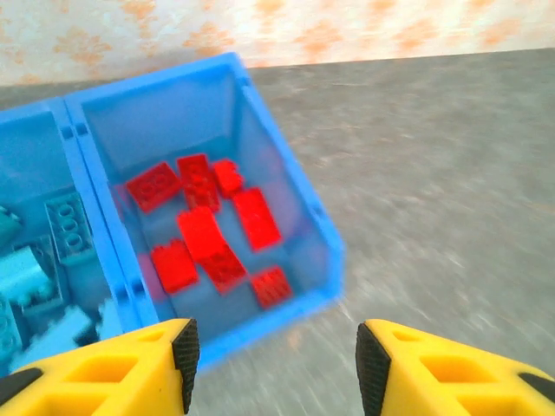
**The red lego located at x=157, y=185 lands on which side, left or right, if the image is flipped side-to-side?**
right

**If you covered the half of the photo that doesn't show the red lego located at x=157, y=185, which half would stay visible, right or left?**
left

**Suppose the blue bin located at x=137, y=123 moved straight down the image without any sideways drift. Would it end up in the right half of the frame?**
no

